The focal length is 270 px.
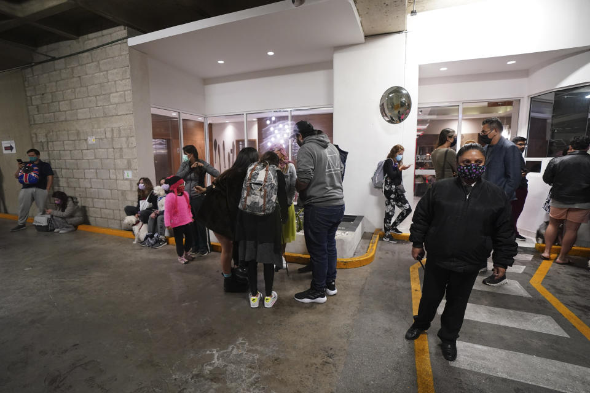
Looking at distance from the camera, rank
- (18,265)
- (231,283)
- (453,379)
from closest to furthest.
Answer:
1. (453,379)
2. (231,283)
3. (18,265)

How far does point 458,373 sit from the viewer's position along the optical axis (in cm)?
209

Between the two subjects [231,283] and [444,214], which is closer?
[444,214]

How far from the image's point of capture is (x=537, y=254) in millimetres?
4504

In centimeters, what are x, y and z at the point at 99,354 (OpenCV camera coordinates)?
(-172, 138, 240)

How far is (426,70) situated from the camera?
18.2ft

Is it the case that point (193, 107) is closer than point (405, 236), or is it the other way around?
point (405, 236)

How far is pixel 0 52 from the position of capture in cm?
638

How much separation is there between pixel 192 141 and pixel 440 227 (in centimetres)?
691

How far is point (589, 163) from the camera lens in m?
3.73

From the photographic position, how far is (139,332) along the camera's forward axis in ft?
8.80

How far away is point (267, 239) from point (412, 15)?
16.4ft

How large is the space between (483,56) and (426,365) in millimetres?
5204

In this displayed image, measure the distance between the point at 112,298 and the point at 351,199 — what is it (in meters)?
4.42

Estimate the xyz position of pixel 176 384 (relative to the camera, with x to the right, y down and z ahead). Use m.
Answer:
(-0.89, 1.40, 2.04)

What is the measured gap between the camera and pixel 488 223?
1990 millimetres

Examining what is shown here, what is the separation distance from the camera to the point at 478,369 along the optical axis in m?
2.12

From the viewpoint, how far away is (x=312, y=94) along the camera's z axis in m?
6.55

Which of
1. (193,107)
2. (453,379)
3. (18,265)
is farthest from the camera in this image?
(193,107)

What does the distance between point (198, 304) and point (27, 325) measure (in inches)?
66.7

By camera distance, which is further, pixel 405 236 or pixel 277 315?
pixel 405 236

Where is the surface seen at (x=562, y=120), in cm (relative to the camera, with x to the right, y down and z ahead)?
(481, -137, 494)

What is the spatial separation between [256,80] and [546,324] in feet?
23.0
